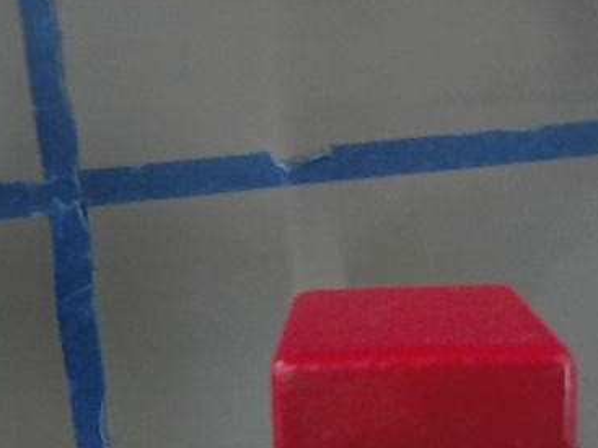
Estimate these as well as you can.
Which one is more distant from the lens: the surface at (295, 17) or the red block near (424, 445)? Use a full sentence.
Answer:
From the camera's viewpoint, the farther of the surface at (295, 17) and the red block near (424, 445) is the surface at (295, 17).
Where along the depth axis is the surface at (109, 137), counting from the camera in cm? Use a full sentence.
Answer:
By my estimate, the surface at (109, 137) is 20.1 cm from the camera.
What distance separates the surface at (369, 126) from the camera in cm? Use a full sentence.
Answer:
From the lens, the surface at (369, 126) is about 20.4 cm away.
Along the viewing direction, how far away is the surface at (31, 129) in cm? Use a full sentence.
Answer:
From the viewpoint of this photo, the surface at (31, 129) is 20.0 cm away.
